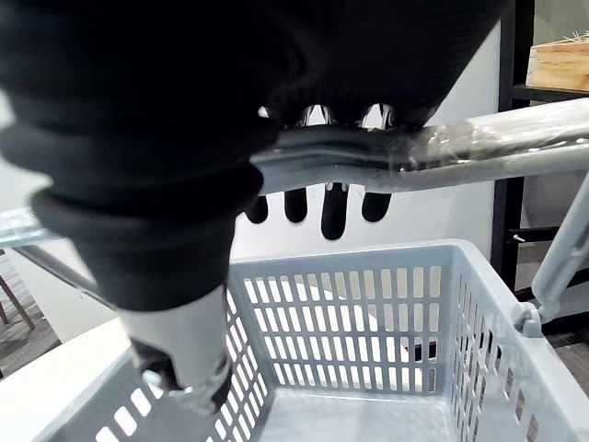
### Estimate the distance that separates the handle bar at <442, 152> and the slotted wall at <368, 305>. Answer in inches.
about 9.6 inches

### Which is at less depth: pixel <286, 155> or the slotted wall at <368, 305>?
pixel <286, 155>

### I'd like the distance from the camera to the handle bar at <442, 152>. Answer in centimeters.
about 8.5 centimeters

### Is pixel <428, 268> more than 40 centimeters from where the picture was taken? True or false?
false

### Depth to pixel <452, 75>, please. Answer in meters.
about 0.070 meters

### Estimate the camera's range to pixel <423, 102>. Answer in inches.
about 3.2 inches

